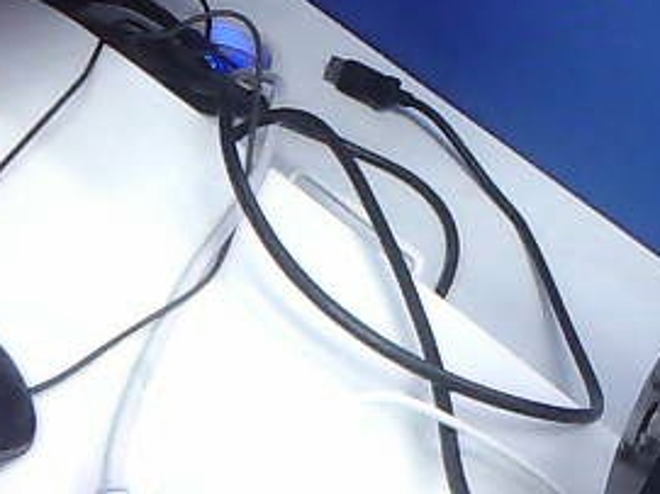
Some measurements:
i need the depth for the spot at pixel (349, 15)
approximately 72.7 cm
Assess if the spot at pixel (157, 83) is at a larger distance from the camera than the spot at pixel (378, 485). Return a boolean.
true
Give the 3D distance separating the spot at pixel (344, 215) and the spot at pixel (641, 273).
approximately 20.7 cm
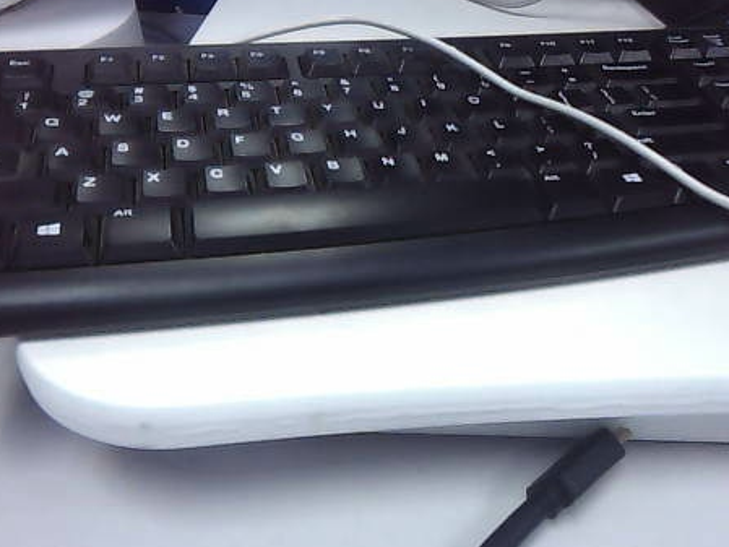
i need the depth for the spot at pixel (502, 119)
approximately 27.4 cm
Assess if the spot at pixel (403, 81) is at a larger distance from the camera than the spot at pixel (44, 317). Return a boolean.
true
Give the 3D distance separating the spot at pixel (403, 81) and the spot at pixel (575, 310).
approximately 12.6 cm
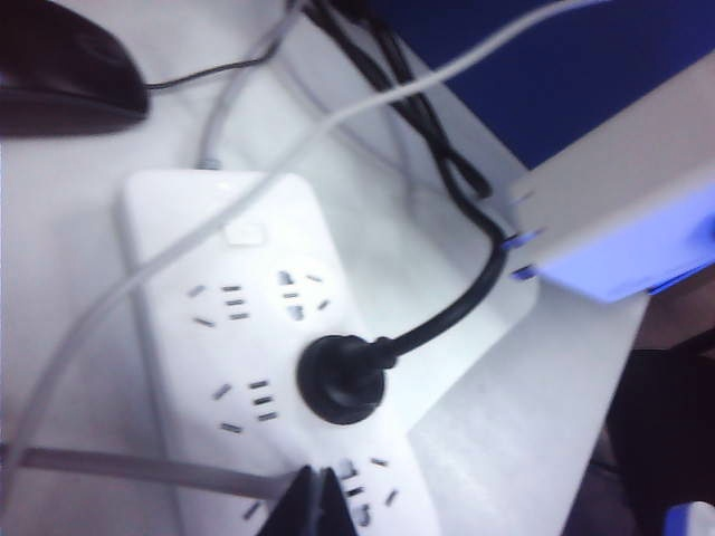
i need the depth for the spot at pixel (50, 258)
approximately 20.6 cm
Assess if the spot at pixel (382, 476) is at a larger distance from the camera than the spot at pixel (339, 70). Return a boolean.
false
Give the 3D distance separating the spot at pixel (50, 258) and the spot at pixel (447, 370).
approximately 19.4 cm
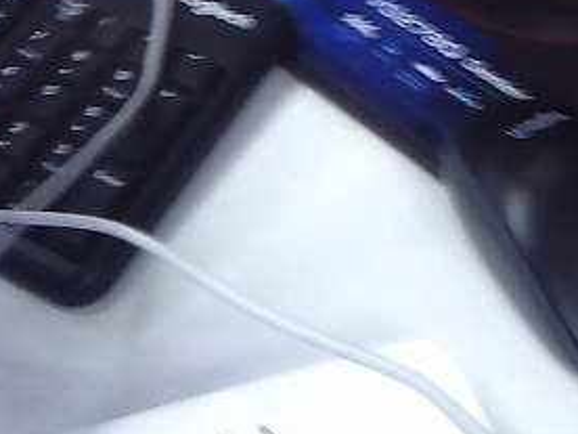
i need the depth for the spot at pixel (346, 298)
approximately 33.5 cm
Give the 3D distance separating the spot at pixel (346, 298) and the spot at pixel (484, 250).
approximately 5.5 cm
